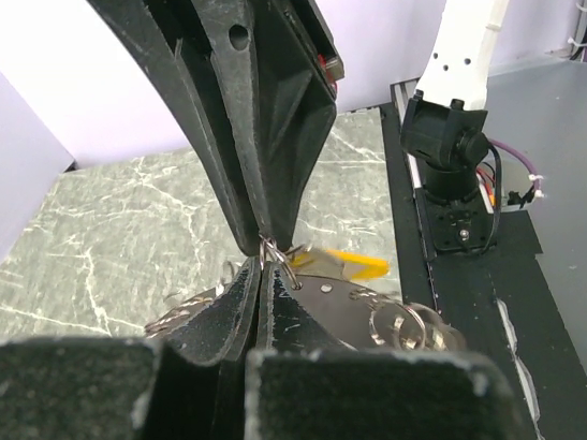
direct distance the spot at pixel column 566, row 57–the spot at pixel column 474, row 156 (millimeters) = 388
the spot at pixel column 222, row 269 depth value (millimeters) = 593
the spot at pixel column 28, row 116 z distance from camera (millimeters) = 843
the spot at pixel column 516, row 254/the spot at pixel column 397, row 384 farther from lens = spot at pixel column 516, row 254
